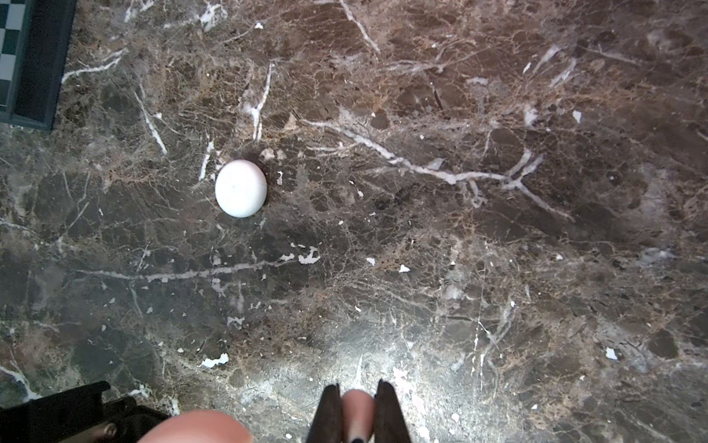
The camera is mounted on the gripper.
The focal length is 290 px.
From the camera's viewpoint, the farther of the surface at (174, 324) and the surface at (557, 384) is the surface at (174, 324).
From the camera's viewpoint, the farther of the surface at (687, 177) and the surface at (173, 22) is the surface at (173, 22).
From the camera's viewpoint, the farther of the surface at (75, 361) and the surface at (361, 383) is the surface at (75, 361).
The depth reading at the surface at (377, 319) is 10 in.
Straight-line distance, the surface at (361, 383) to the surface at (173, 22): 16 in.
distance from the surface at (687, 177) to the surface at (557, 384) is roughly 6 in
